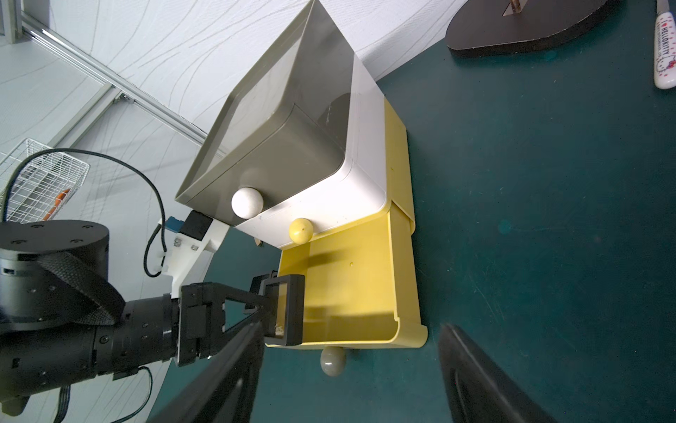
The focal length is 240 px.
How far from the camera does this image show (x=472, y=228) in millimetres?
262

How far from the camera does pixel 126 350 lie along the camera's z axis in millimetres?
206

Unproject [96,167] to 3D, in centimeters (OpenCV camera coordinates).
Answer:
(-60.0, -8.9, 57.8)

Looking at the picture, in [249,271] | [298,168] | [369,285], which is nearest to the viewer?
[298,168]

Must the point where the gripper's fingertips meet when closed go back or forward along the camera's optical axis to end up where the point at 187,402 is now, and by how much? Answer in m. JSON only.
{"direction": "back", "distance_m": 0.032}

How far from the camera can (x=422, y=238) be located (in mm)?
295

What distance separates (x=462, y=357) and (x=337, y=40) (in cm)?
30.1

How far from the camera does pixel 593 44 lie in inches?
10.56

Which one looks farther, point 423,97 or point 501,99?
point 423,97

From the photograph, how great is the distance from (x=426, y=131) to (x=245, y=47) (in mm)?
441

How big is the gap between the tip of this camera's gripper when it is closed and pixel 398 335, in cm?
12.8

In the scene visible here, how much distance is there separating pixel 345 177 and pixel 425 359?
0.184 meters

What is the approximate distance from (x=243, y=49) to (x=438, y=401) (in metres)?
0.663

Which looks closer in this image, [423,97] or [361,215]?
[361,215]

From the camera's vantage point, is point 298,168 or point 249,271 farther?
point 249,271

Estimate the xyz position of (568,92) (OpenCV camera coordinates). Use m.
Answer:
(0.251, -0.119, 0.263)

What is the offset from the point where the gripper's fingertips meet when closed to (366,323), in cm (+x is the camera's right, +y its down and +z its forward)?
(2.4, 8.0, 19.3)

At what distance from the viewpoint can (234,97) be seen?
1.184ft

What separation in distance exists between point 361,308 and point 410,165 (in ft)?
0.669

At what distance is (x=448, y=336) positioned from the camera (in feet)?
0.282

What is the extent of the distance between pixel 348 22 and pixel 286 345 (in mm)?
529

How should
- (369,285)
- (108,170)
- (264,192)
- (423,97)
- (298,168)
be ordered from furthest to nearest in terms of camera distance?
(108,170) → (423,97) → (369,285) → (264,192) → (298,168)

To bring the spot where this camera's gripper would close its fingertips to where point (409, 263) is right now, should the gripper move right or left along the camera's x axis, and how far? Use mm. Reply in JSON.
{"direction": "right", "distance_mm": 68}

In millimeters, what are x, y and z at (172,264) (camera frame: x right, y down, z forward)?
(-184, 57, 256)

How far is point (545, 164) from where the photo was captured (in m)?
0.245

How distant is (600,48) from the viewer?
10.32 inches

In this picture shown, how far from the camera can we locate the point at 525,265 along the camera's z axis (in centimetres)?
21.8
